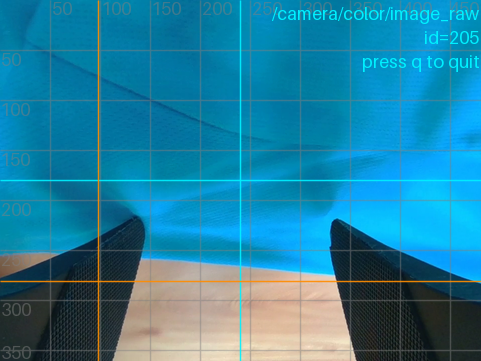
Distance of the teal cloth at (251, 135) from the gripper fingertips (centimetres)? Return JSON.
{"result_cm": 4.4}
